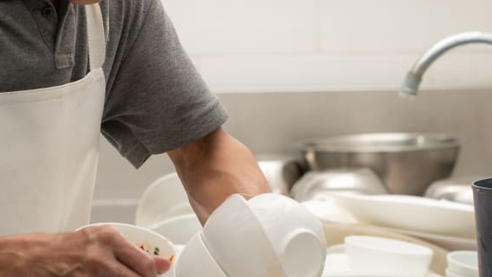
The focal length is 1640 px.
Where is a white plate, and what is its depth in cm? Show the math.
Location: (411, 213)
Edges: (331, 197), (473, 222)
Size in the image = √((473 − 331)² + (222 − 197)²) = 144 px
Physical size ≈ 22.6 cm
Depth = focal length × physical size / size in the image = 1640 × 22.6 / 144 = 257.4 cm
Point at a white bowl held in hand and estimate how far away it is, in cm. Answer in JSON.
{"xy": [246, 253], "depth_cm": 166.7}
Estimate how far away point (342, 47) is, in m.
3.821
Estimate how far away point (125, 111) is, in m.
2.129
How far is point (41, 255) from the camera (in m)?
1.650
